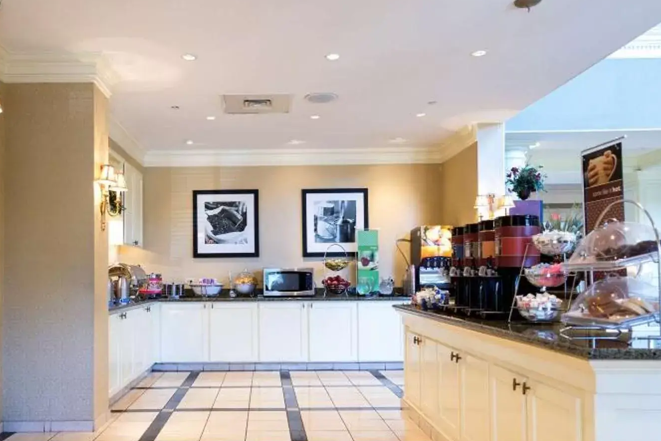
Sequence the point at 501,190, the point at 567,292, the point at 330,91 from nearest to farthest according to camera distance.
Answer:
1. the point at 567,292
2. the point at 330,91
3. the point at 501,190

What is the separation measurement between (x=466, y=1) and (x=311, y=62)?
132cm

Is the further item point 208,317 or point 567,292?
point 208,317

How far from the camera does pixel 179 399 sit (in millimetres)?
5376

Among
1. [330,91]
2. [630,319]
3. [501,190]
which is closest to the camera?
[630,319]

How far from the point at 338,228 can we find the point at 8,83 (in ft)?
15.7

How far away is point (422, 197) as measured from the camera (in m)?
8.22

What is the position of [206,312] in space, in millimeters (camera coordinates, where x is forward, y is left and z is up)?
(7114, 1628, -1192)

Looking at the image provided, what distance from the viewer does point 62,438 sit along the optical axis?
3920 millimetres

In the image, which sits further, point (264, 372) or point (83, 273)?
point (264, 372)

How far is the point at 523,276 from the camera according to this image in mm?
3412

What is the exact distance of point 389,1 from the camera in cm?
368

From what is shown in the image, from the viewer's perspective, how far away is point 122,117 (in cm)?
594

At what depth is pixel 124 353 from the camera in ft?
17.9

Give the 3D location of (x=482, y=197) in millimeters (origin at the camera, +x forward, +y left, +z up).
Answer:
(6173, -1489, 206)

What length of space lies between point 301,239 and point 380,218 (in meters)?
1.13

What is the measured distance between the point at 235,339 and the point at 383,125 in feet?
10.4

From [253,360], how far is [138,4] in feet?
15.8

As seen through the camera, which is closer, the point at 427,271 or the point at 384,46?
the point at 384,46

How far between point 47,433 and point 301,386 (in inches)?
112

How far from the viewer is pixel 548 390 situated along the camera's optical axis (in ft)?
8.10

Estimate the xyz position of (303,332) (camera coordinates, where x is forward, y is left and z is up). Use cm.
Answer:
(721, 39, -145)

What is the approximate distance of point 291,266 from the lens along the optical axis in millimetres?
8050
